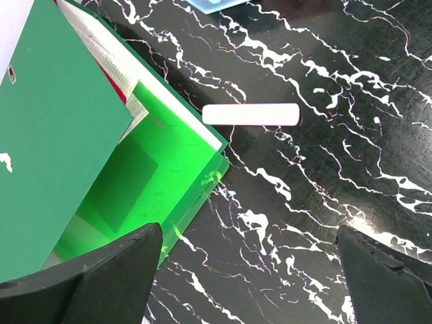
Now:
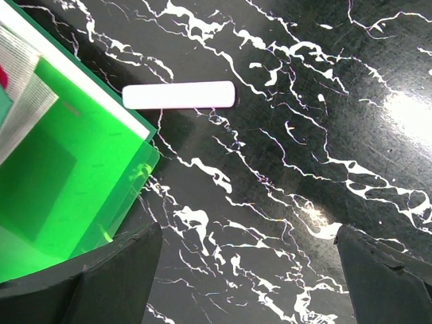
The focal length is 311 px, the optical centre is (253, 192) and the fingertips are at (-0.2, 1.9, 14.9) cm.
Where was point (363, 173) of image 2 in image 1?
[413, 189]
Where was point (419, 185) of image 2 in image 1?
out of view
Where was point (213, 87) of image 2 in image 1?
[280, 108]
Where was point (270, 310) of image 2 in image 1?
[319, 308]
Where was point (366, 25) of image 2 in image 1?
[421, 58]
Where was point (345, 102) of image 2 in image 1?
[399, 124]
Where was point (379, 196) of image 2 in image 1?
[427, 210]
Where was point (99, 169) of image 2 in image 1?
[176, 174]
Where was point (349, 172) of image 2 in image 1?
[400, 187]
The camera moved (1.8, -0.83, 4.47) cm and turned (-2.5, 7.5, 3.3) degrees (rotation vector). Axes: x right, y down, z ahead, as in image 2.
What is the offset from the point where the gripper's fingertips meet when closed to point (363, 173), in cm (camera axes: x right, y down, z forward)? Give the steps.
Match in image 1: (413, 189)
Lens distortion: small
Without the rotation = (413, 189) rotated by (2.5, -7.5, -3.3) degrees = (364, 168)
Disparity in y = 168 - 173 = -5 px, too small to triangulate
Estimated depth: about 27.6 cm
Right of the camera = (x - centre x) * depth / focal length = (363 - 253) * 27.6 / 311 = 9.8 cm
Down from the camera = (y - centre y) * depth / focal length = (173 - 192) * 27.6 / 311 = -1.7 cm
From the fingertips = (right, down, depth) - fingertips = (9.8, -1.7, 27.6) - (-0.2, 1.9, 14.9) = (10.0, -3.6, 12.7) cm
Would the fingertips close on that exact spot? no
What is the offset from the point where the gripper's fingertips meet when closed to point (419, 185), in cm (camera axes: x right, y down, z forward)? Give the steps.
Match in image 1: out of view, so can't triangulate
Estimated depth: about 26.5 cm
Right of the camera: about 14.3 cm
Down from the camera: about -0.6 cm
From the fingertips = (right, down, depth) - fingertips = (14.3, -0.6, 26.5) - (-0.2, 1.9, 14.9) = (14.5, -2.5, 11.6) cm
Would the fingertips close on that exact spot? no
